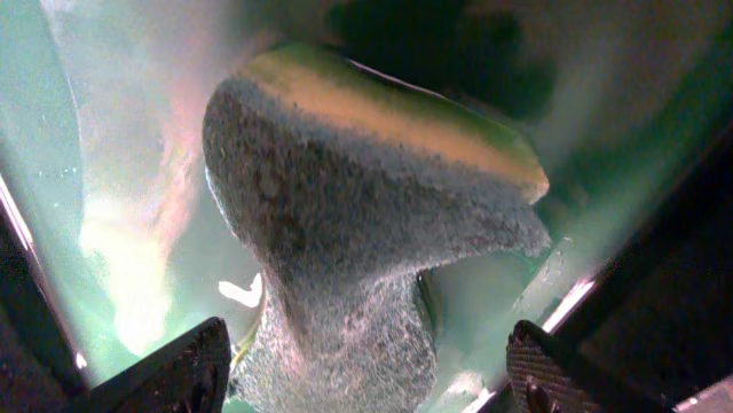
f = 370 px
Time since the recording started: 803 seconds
**Question:** Measure how far the spot at pixel column 31, row 154 and the spot at pixel column 383, row 71 are from each other. [inches] Tell me briefly.
**Answer:** About 4 inches.

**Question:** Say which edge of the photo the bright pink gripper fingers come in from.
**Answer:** They're black, not pink; the bottom edge.

**Question:** checking depth order, the spot at pixel column 147, row 348 or the sponge near column 367, row 218 nearer the camera? Tell me briefly.
**Answer:** It's the sponge near column 367, row 218.

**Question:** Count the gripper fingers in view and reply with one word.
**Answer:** Two

**Question:** For this image, is the camera closer to the spot at pixel column 8, row 255 or not, when compared with the spot at pixel column 383, row 71?
**Answer:** no

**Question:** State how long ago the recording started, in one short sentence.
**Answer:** The recording started 803 seconds ago.

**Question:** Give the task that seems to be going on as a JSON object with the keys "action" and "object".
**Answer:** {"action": "pick up", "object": "sponge"}

